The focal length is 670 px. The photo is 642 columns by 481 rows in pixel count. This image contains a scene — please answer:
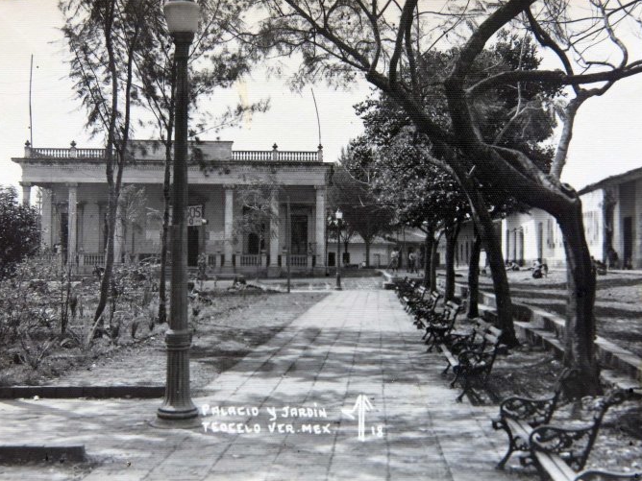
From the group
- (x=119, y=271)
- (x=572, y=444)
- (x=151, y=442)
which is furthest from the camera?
(x=119, y=271)

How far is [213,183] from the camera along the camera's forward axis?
35.1 m

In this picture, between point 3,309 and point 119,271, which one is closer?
point 3,309

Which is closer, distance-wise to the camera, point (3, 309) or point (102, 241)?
point (3, 309)

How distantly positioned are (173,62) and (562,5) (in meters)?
8.16

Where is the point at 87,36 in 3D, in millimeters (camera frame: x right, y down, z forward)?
(-4593, -4016, 13219)

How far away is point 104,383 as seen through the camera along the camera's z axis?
7.64m

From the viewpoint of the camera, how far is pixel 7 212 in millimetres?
13274

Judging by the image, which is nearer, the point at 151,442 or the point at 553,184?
the point at 151,442

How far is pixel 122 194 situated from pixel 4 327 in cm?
2138

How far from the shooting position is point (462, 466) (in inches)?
189

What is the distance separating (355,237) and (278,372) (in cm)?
5698

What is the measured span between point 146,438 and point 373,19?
691cm

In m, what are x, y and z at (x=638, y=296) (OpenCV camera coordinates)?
(7.02, 1.23, 14.70)

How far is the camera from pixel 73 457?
4867 mm

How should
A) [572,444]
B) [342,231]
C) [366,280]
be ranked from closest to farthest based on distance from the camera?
[572,444], [366,280], [342,231]

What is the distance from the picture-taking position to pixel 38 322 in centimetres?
1006

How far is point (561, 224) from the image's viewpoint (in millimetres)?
6920

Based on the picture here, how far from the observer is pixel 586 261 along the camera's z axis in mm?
6880

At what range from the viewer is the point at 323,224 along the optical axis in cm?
3540

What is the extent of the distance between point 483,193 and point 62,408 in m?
11.1

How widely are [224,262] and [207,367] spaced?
2624 cm

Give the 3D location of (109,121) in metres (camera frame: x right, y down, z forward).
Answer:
(-4.44, -2.50, 14.07)
